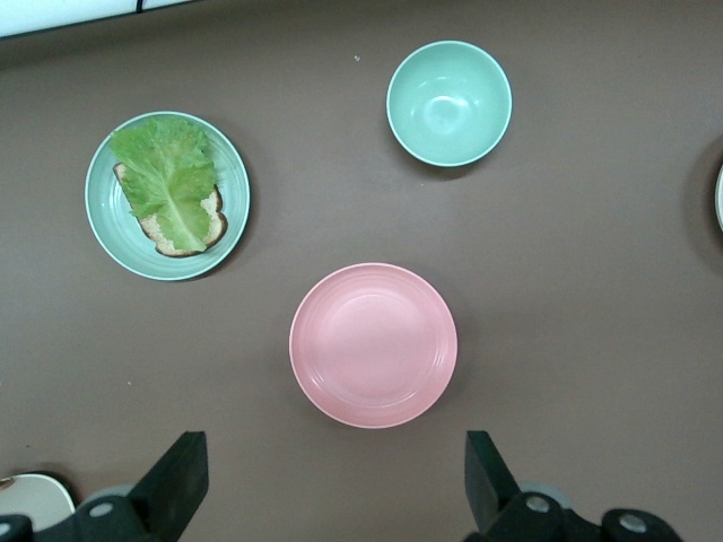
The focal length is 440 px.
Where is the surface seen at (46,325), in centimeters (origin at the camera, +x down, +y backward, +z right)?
(6.4, -55.3, -40.5)

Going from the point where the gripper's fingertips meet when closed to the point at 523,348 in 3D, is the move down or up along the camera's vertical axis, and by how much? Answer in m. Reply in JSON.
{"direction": "down", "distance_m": 0.026}

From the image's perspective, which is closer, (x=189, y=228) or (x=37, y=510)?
(x=189, y=228)

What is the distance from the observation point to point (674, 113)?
0.51m

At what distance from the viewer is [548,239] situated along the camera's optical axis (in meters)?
0.52

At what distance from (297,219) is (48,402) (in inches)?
15.76

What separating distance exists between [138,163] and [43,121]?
6.05 inches

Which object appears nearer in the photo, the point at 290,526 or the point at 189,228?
the point at 189,228

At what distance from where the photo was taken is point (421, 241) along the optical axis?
0.53 m

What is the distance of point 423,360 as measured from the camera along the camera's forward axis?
531 millimetres

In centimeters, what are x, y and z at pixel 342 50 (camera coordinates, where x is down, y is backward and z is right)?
(-27.0, -52.1, -2.7)

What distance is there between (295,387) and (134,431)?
0.22 metres

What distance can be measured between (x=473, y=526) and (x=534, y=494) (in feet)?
1.69

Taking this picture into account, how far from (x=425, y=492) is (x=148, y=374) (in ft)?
1.24

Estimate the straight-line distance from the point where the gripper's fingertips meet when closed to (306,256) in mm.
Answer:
386

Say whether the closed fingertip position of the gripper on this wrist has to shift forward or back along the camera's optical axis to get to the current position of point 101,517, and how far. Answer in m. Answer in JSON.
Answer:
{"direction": "back", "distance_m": 0.063}

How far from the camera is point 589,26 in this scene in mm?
508

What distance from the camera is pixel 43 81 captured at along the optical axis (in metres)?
0.54

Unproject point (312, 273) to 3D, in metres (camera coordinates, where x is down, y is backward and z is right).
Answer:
(-0.003, -0.537, -0.064)

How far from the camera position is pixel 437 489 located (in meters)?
0.54

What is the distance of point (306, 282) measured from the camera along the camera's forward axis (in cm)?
53.8

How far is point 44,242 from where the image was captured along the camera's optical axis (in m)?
0.55

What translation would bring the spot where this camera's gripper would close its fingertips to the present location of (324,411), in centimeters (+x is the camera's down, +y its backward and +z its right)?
(9.8, -35.4, -3.7)

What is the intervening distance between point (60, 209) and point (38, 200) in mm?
30
